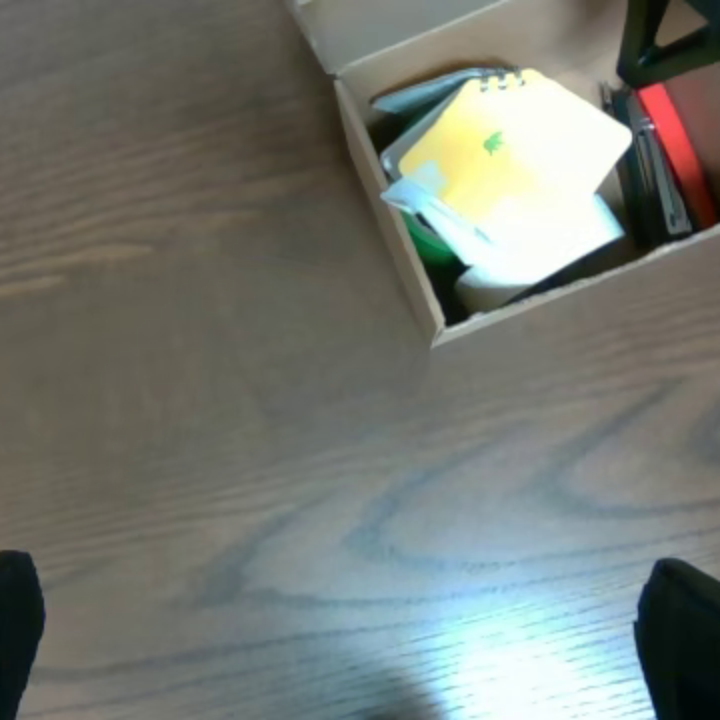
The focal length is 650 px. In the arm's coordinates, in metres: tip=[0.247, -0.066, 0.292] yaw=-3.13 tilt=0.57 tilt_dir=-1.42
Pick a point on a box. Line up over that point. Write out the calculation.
Box: at (391, 43)
Spot straight below the gripper: (376, 469)
Error right in the image ≈ 0.008 m
Error up in the image ≈ 0.211 m
Image right, in the arm's axes = (cos(yaw), sin(yaw)) = (cos(-3.13), sin(-3.13)) = (-1.000, -0.012)
Image up, in the arm's axes = (-sin(yaw), cos(yaw)) = (0.012, -1.000)
Move = error right · image right + error up · image up = 0.008 · (-1.000, -0.012) + 0.211 · (0.012, -1.000) = (-0.005, -0.211) m
Target = tip + move = (0.247, -0.066) + (-0.005, -0.211) = (0.242, -0.277) m
Distance to move = √((-0.005)² + (-0.211)²) = 0.211 m
Lined up already (within 0.02 m)? 0.211 ≥ 0.02, so no
